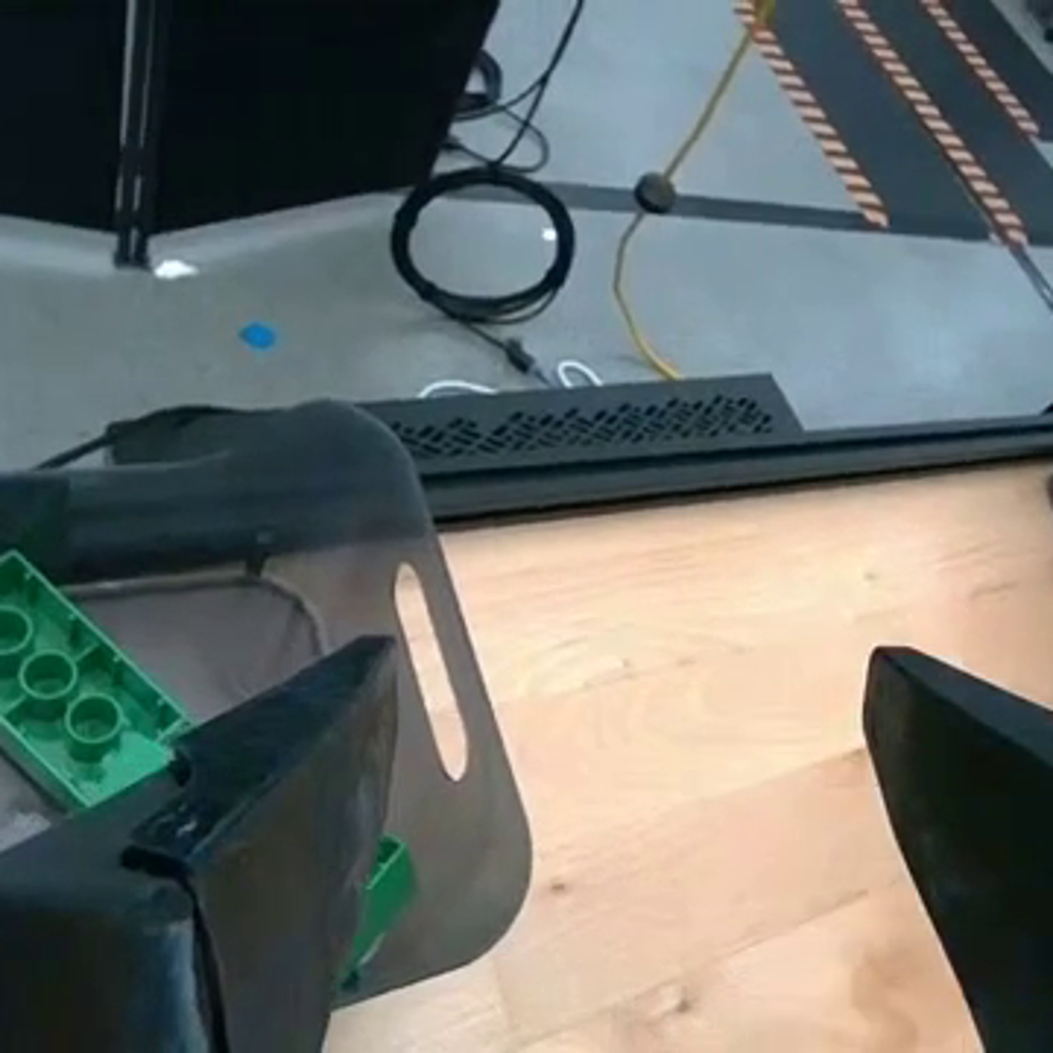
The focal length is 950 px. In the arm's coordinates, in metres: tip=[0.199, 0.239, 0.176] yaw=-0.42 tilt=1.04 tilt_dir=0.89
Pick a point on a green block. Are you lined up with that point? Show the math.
Green block: at (30, 671)
Where the gripper would land if lowered vertically: (304, 999)
Offset right in the image ~ -0.086 m
Offset up in the image ~ 0.065 m
Image right, in the arm's axes = (cos(yaw), sin(yaw)) = (cos(-0.42), sin(-0.42)) = (0.913, -0.408)
Image up, in the arm's axes = (-sin(yaw), cos(yaw)) = (0.408, 0.913)
Move = offset right * image right + offset up * image up = -0.086 * (0.913, -0.408) + 0.065 * (0.408, 0.913) = (-0.052, 0.094) m
Goal = tip + move = (0.199, 0.239) + (-0.052, 0.094) = (0.147, 0.333) m
Distance to move = sqrt((-0.052)**2 + 0.094**2) = 0.107 m
Lined up (within 0.02 m)? 0.107 >= 0.02, so no
